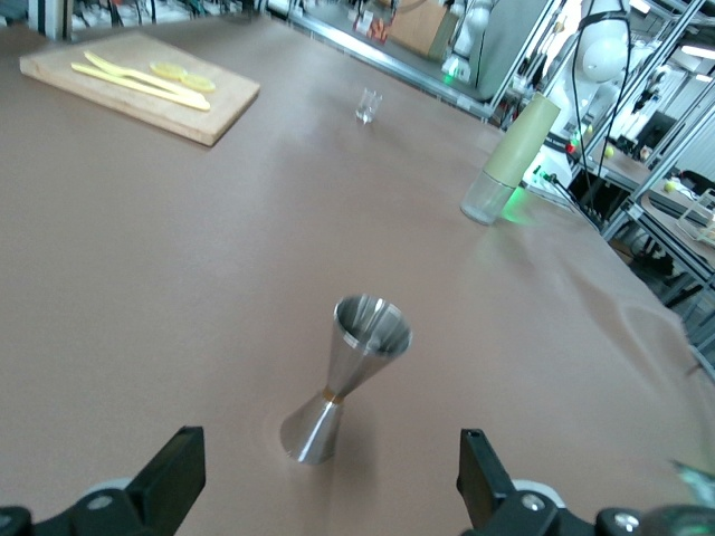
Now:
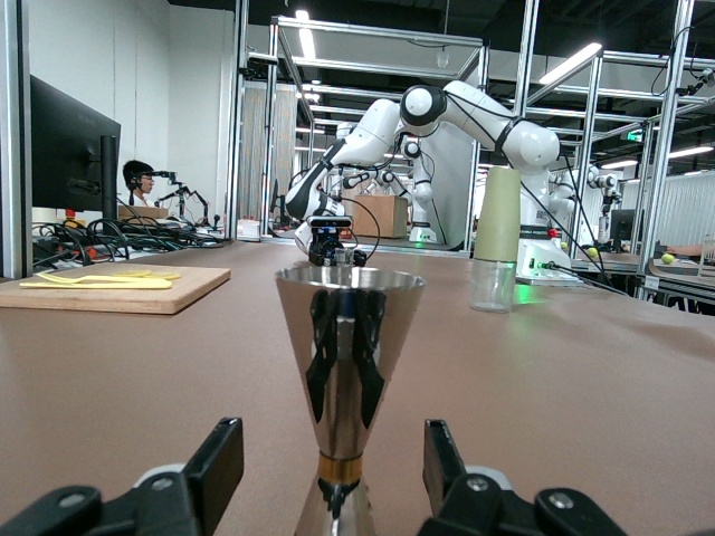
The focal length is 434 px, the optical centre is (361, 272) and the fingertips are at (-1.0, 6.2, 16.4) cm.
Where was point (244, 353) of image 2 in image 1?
[269, 218]
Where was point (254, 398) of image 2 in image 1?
[262, 288]
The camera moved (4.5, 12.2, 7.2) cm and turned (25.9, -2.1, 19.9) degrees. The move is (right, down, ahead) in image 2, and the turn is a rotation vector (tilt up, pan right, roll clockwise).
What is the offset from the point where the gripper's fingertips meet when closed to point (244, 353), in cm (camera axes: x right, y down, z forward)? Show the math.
In image 1: (269, 218)
Lens distortion: small
With the camera's turn undone = (269, 218) rotated by (-25.9, 2.1, -19.9) degrees = (302, 450)
Parallax in y = 450 - 353 = 97 px
Pixels from centre = 450 - 272 = 178 px
Depth = (focal length * move down - pixels from centre * move ahead) / parallax = (434 * 12.2 - 178 * 7.2) / 97 = (5294.8 - 1281.6) / 97 = 4013.2 / 97 = 41.4 cm
Right of the camera = (x - centre x) * depth / focal length = (244 - 361) * 41.4 / 434 = -11.2 cm
Down from the camera = (y - centre y) * depth / focal length = (353 - 272) * 41.4 / 434 = 7.7 cm
From the fingertips = (right, down, depth) - fingertips = (-11.2, 7.7, 41.4) - (-1.0, 6.2, 16.4) = (-10.2, 1.5, 25.0) cm
If I closed now, would that point be between the fingertips? no
